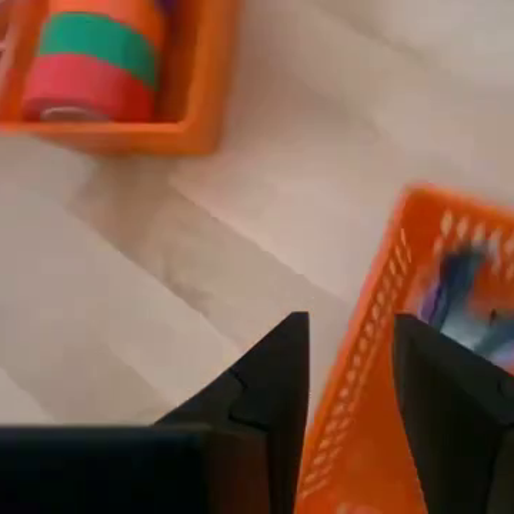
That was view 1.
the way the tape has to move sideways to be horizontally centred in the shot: right.
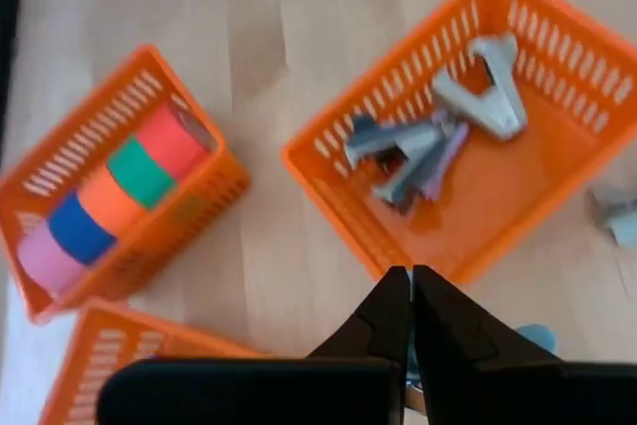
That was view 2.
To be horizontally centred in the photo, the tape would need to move right.
